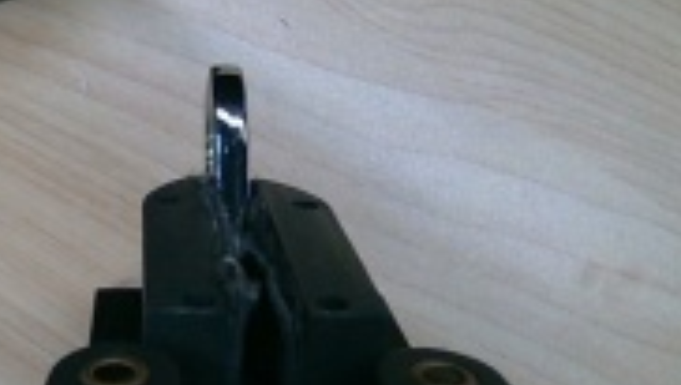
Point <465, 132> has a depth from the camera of 0.23 meters.
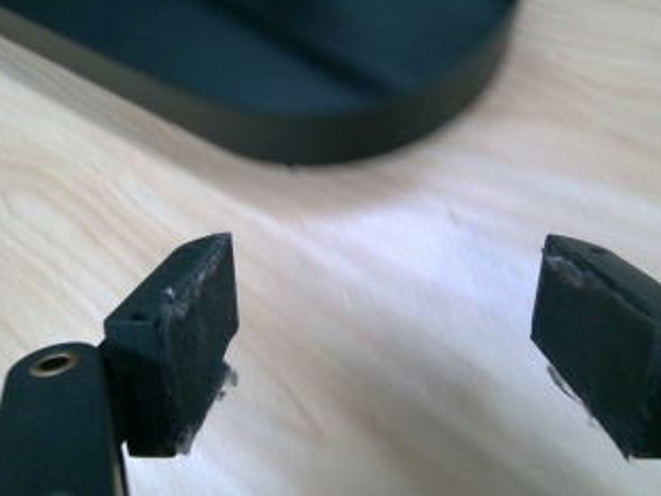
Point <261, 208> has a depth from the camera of 0.16 meters.
